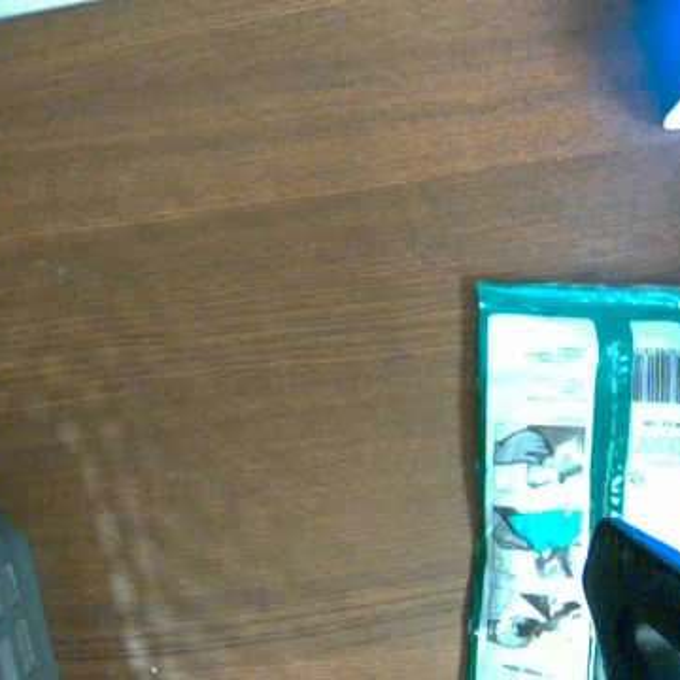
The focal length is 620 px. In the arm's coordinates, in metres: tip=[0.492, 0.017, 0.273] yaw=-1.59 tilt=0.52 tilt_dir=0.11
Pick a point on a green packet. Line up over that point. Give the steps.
Green packet: at (597, 356)
Where the gripper would land: (318, 426)
Error right in the image ≈ 0.158 m
Error up in the image ≈ 0.042 m
Image right, in the arm's axes = (cos(yaw), sin(yaw)) = (cos(-1.59), sin(-1.59)) = (-0.019, -1.000)
Image up, in the arm's axes = (-sin(yaw), cos(yaw)) = (1.000, -0.019)
Move = error right · image right + error up · image up = 0.158 · (-0.019, -1.000) + 0.042 · (1.000, -0.019) = (0.039, -0.159) m
New position = tip + move = (0.492, 0.017) + (0.039, -0.159) = (0.531, -0.142) m
Distance to move = √(0.039² + (-0.159)²) = 0.164 m
Lined up to begin with (within 0.02 m)? 0.164 ≥ 0.02, so no
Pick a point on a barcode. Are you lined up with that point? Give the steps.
Barcode: at (660, 365)
Where the gripper would land: (318, 426)
Error right in the image ≈ 0.193 m
Error up in the image ≈ 0.038 m
Image right, in the arm's axes = (cos(yaw), sin(yaw)) = (cos(-1.59), sin(-1.59)) = (-0.019, -1.000)
Image up, in the arm's axes = (-sin(yaw), cos(yaw)) = (1.000, -0.019)
Move = error right · image right + error up · image up = 0.193 · (-0.019, -1.000) + 0.038 · (1.000, -0.019) = (0.034, -0.194) m
New position = tip + move = (0.492, 0.017) + (0.034, -0.194) = (0.526, -0.177) m
Distance to move = √(0.034² + (-0.194)²) = 0.197 m
Lined up (within 0.02 m)? 0.197 ≥ 0.02, so no
